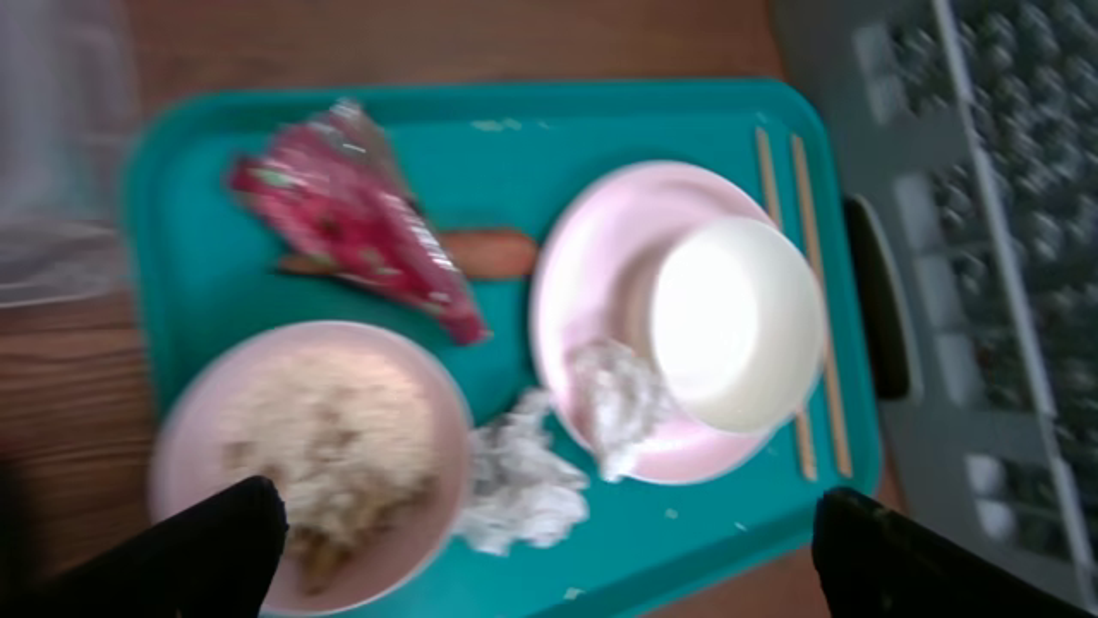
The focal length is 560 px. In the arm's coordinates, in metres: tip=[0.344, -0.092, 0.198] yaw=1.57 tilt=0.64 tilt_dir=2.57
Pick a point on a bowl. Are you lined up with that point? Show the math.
Bowl: pixel (738, 315)
Going straight down, the gripper lands at: (403, 403)
Gap right in the picture ≈ 0.210 m
Gap up in the picture ≈ 0.050 m
Picture right, in the arm's axes = (cos(yaw), sin(yaw)) = (cos(1.57), sin(1.57)) = (0.001, 1.000)
Picture up, in the arm's axes = (-sin(yaw), cos(yaw)) = (-1.000, 0.001)
Move = gap right × picture right + gap up × picture up = 0.210 × (0.001, 1.000) + 0.050 × (-1.000, 0.001) = (-0.050, 0.210) m
Goal = tip + move = (0.344, -0.092) + (-0.050, 0.210) = (0.294, 0.118) m
Length of the move = √((-0.050)² + 0.210²) = 0.216 m
Lined up (within 0.02 m)? 0.216 ≥ 0.02, so no
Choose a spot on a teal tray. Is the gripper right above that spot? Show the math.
Teal tray: pixel (505, 146)
Going straight down, the gripper lands at: (403, 403)
Gap right in the picture ≈ 0.053 m
Gap up in the picture ≈ 0.139 m
Picture right, in the arm's axes = (cos(yaw), sin(yaw)) = (cos(1.57), sin(1.57)) = (0.001, 1.000)
Picture up, in the arm's axes = (-sin(yaw), cos(yaw)) = (-1.000, 0.001)
Move = gap right × picture right + gap up × picture up = 0.053 × (0.001, 1.000) + 0.139 × (-1.000, 0.001) = (-0.139, 0.053) m
Goal = tip + move = (0.344, -0.092) + (-0.139, 0.053) = (0.205, -0.039) m
Length of the move = √((-0.139)² + 0.053²) = 0.149 m
Lined up (within 0.02 m)? 0.149 ≥ 0.02, so no
